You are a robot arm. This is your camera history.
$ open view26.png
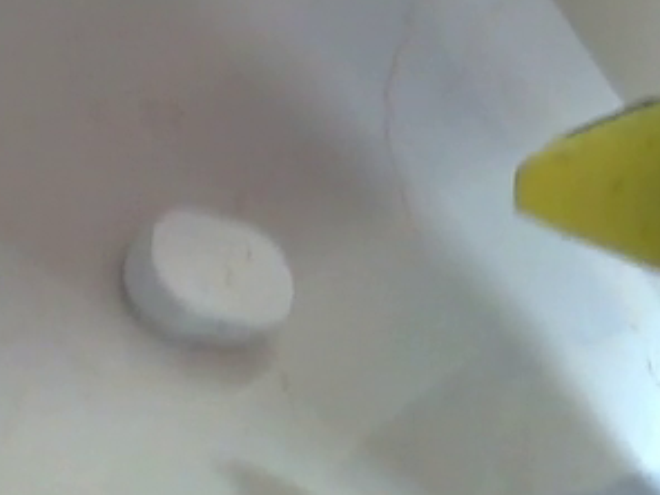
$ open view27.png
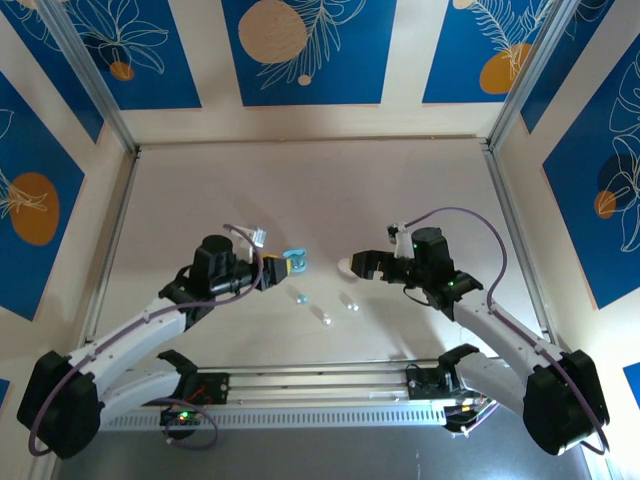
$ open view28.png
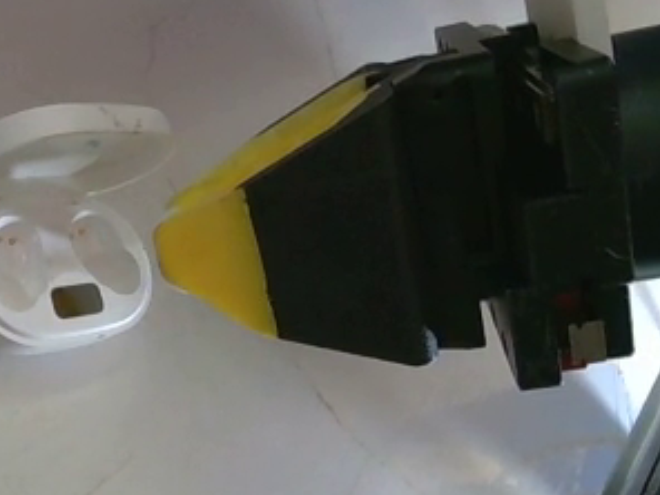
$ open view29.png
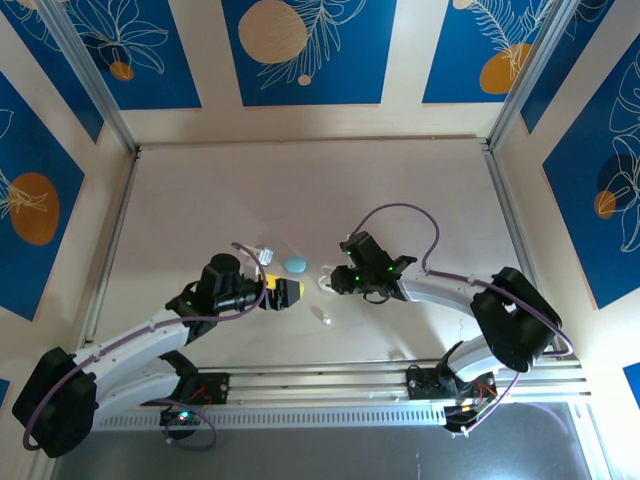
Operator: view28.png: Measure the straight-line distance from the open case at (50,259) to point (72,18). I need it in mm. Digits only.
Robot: 103
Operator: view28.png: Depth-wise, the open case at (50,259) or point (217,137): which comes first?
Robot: open case at (50,259)
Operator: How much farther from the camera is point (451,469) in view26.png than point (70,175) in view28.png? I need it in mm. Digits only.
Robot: 139
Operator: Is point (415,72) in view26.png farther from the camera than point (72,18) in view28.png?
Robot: yep
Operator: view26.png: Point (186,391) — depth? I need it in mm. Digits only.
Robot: 292
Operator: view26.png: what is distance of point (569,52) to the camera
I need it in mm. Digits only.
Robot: 653
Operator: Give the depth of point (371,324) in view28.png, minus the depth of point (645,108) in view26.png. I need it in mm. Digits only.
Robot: -107
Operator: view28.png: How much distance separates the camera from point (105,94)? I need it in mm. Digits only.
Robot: 280
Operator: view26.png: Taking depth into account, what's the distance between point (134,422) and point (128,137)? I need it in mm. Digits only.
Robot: 113
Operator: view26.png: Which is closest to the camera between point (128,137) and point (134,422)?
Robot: point (134,422)
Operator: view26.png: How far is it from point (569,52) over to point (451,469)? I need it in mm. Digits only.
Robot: 385
